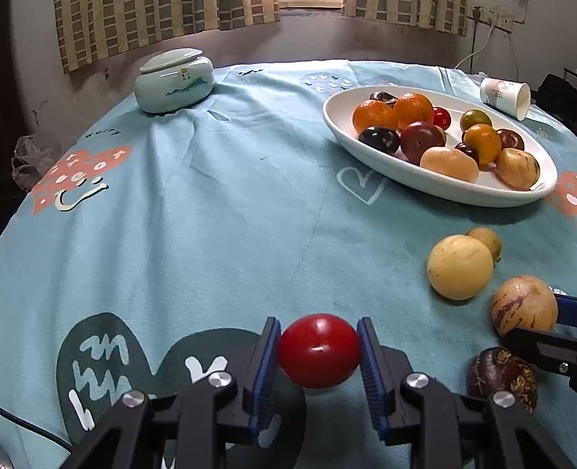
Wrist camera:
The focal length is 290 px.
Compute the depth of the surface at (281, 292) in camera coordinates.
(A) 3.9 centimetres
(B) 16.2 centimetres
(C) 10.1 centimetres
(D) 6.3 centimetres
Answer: B
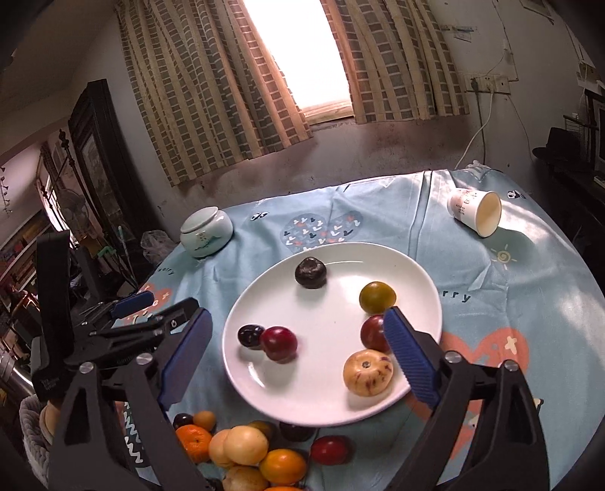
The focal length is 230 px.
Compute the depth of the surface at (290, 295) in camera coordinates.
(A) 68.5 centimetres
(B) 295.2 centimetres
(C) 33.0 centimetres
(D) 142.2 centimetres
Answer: C
